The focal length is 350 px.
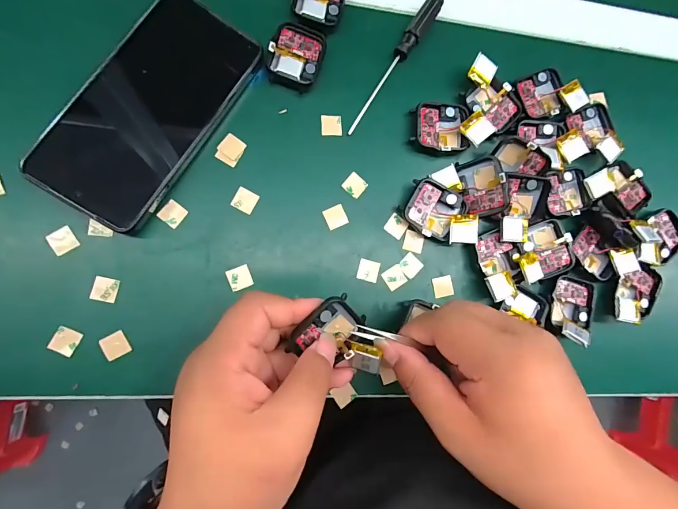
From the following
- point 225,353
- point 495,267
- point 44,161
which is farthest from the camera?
point 495,267

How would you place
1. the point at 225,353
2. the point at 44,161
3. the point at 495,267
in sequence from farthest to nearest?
the point at 495,267, the point at 44,161, the point at 225,353

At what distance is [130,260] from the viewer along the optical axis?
0.236 meters

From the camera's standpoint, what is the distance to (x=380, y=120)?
10.61 inches

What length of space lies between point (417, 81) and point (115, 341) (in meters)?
0.286

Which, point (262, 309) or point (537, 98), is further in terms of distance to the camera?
point (537, 98)

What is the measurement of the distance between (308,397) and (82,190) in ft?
0.624

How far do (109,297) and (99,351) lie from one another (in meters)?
0.036

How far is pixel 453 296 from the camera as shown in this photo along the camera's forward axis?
0.271 metres

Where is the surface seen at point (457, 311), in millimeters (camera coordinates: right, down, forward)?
(67, 33, 200)

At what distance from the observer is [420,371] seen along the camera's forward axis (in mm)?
201

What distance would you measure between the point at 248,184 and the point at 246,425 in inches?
6.21

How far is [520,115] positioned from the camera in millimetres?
282

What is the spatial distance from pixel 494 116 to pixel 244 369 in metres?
0.260

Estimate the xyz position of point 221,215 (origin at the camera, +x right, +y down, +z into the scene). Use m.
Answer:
(-0.083, -0.027, 0.247)

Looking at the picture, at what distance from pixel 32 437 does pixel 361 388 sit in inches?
36.25

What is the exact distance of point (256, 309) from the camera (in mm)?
189

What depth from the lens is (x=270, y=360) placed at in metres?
0.216

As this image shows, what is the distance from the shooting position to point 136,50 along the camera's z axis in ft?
0.787

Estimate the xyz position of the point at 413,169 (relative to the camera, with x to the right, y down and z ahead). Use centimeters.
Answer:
(5.7, -6.5, 27.1)

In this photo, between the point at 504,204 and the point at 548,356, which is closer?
the point at 548,356

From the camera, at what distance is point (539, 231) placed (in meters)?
0.282
